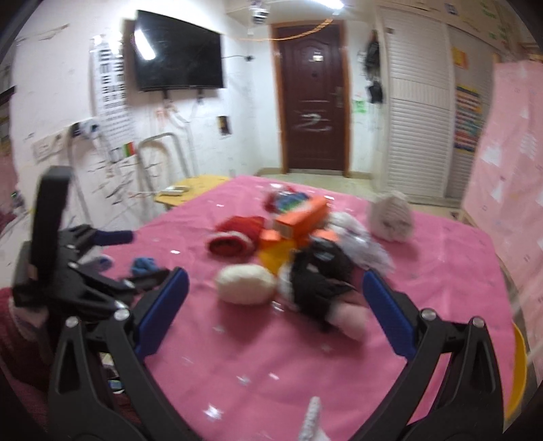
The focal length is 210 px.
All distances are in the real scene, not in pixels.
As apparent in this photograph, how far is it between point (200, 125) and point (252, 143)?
1080mm

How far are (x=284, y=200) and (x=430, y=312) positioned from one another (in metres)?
0.264

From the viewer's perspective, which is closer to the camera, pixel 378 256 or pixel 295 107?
pixel 378 256

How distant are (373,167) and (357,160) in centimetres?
28.7

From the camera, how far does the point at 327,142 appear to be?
2.447 m

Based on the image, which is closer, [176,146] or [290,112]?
[176,146]

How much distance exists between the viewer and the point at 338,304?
0.148m

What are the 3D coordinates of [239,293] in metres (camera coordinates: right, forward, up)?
(-0.031, 0.172, -0.070)

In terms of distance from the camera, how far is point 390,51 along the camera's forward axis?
47.75 inches

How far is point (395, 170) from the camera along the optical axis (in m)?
1.768

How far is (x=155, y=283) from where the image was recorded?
15.6 cm

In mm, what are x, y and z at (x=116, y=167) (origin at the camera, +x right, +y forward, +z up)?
(-802, 817, 234)

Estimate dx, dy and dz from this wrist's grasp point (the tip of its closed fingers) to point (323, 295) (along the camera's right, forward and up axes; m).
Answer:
(0.037, 0.024, -0.029)

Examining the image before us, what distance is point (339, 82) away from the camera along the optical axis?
2033 millimetres

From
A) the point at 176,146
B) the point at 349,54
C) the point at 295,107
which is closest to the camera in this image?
the point at 176,146

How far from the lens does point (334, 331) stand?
0.157m

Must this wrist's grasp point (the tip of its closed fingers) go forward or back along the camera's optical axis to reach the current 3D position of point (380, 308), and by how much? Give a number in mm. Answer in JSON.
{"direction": "back", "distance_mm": 46}

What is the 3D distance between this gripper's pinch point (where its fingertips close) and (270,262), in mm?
85

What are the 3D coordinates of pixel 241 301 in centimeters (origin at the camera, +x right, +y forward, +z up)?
(-3.1, 17.7, -8.0)

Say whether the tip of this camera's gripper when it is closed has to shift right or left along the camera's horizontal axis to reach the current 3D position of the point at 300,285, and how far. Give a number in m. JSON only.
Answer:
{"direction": "right", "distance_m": 0.020}

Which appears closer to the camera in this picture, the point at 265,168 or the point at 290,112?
the point at 290,112

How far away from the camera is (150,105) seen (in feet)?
3.100

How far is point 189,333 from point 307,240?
0.167 meters

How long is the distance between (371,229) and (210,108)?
1.709 m

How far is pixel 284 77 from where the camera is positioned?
7.145 feet

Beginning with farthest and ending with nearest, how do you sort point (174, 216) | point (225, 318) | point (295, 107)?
point (295, 107) → point (174, 216) → point (225, 318)

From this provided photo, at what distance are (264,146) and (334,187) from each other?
1079 millimetres
